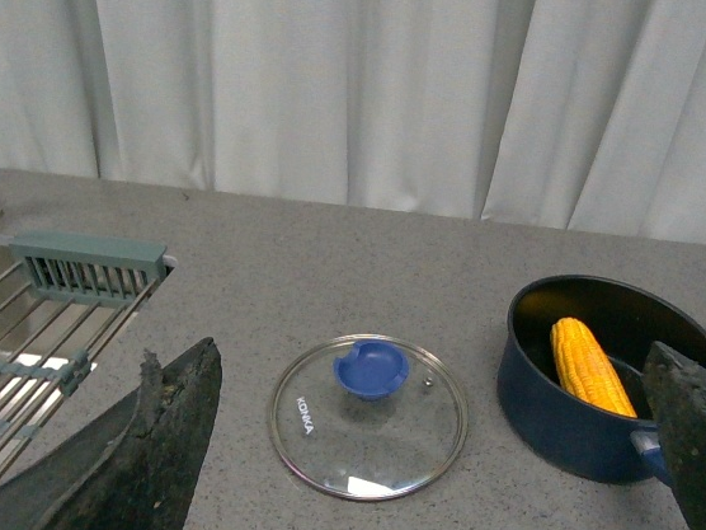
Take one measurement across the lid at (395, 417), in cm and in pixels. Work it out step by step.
Real span ~ 16.7 cm
Opposite edges: (269, 417), (466, 417)
Span in the image = 466 - 269 = 197 px
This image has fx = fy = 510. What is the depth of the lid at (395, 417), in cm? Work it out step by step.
Depth = focal length * real span / span in the image = 510 * 16.7 / 197 = 43.2 cm
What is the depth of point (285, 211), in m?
0.73
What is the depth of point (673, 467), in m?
0.09
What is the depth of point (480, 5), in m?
0.58
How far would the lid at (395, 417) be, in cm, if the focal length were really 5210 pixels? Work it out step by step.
Depth = focal length * real span / span in the image = 5210 * 16.7 / 197 = 441.7 cm
